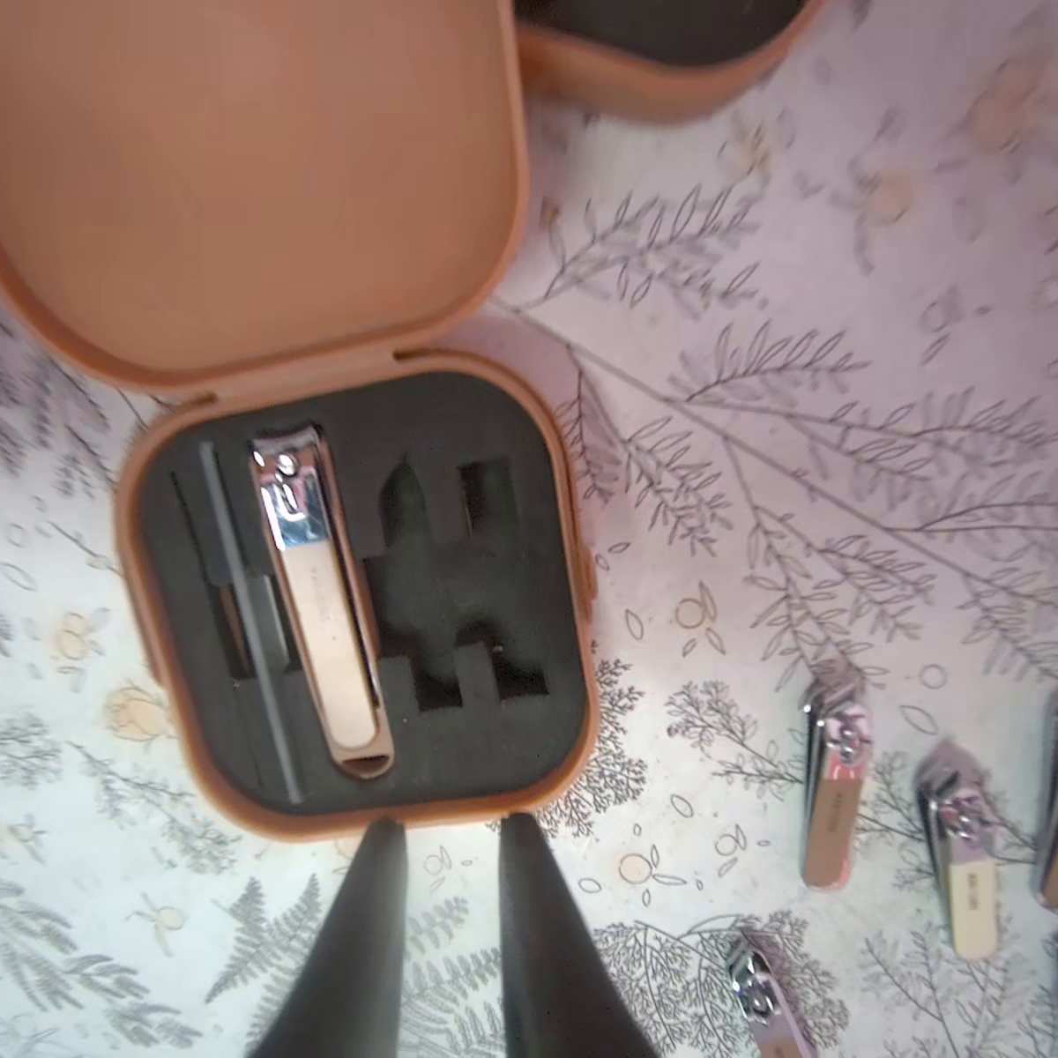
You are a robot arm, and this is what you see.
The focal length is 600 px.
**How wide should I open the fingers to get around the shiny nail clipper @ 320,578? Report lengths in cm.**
2.0cm.

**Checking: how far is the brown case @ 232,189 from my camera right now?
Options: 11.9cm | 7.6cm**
11.9cm

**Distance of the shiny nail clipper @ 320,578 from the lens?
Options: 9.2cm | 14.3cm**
14.3cm

